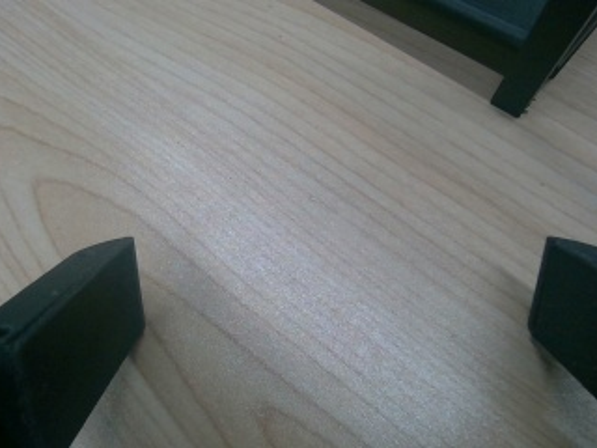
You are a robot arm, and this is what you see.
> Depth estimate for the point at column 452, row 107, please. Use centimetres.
16.4
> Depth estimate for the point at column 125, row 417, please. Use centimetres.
11.2
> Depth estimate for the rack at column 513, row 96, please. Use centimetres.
15.7
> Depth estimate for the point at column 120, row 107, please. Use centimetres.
16.6
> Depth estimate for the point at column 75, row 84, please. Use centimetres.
17.2
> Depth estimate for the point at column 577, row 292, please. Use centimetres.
8.1
